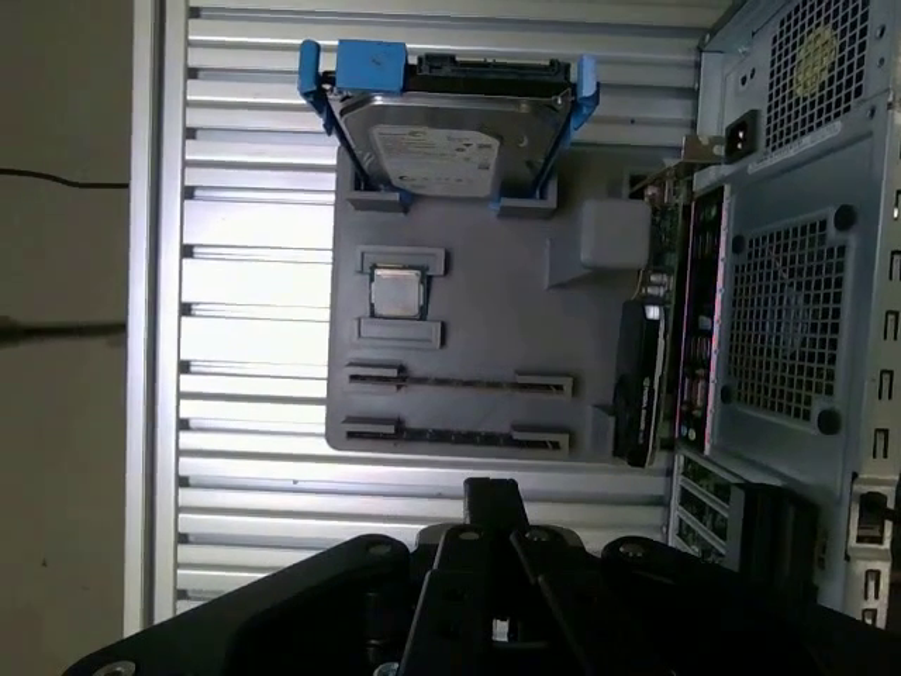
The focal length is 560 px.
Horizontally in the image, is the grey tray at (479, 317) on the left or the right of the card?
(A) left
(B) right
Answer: A
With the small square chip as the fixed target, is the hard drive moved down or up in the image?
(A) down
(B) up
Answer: A
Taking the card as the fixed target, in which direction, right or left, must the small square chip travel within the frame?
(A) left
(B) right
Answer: B
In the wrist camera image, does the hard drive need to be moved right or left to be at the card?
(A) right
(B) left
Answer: A
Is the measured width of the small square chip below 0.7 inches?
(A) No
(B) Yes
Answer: A
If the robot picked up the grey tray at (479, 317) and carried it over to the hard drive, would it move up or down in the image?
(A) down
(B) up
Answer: B
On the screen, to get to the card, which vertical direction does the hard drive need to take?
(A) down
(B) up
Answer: A
